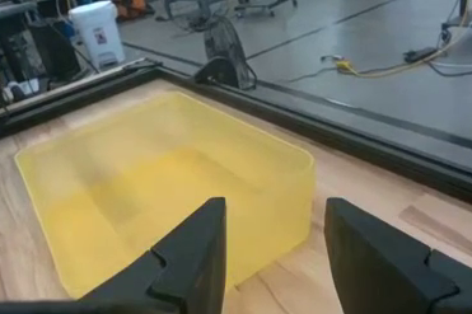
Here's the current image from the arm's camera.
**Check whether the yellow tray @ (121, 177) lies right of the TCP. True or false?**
False

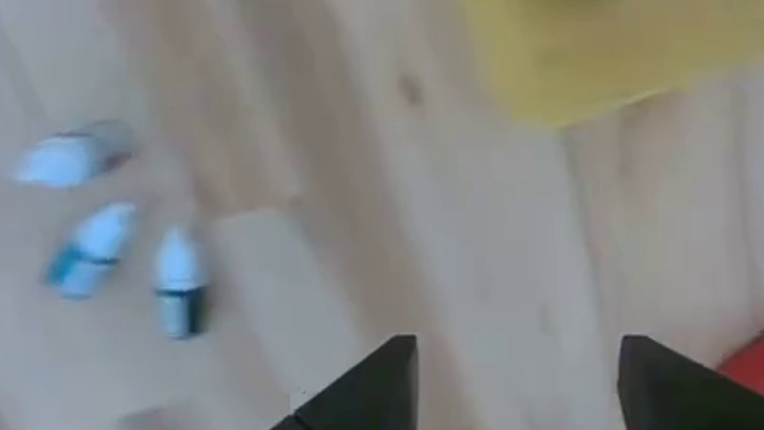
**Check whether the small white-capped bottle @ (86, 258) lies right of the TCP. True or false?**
False

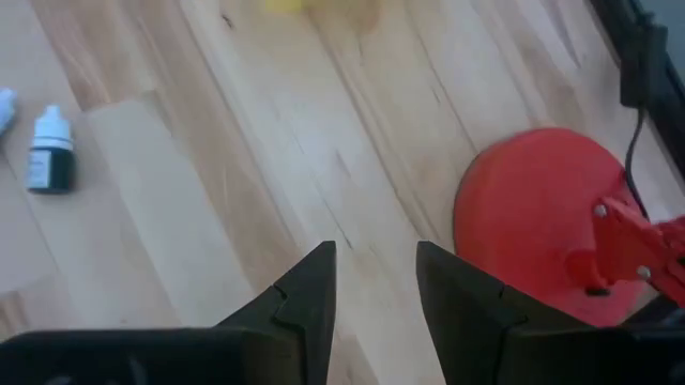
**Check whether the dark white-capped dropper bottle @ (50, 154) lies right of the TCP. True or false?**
False

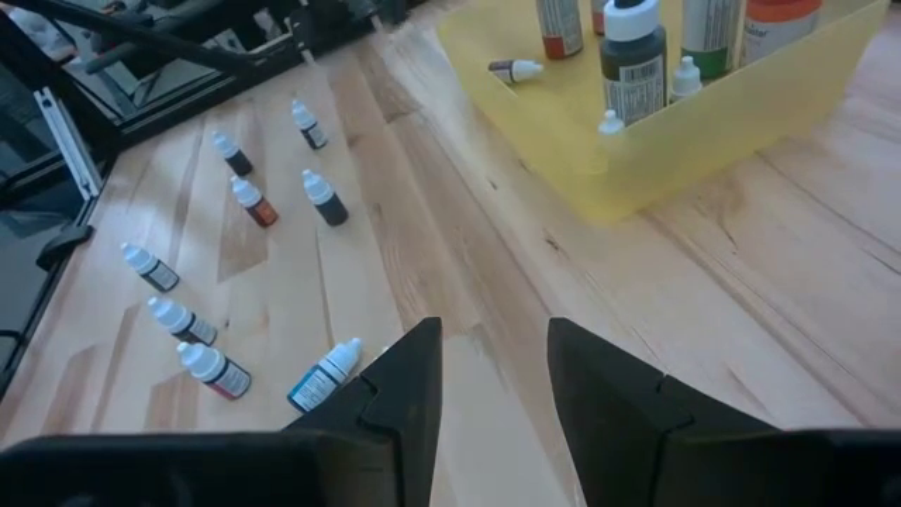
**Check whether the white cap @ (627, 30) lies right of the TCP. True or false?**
True

